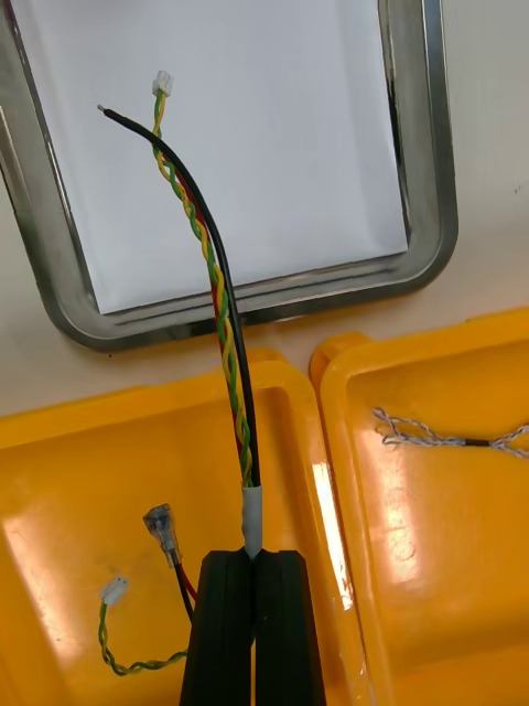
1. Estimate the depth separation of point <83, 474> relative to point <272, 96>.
roughly 2.1 inches
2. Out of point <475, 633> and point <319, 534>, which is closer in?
point <319, 534>
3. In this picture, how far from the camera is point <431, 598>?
roughly 14.4 inches
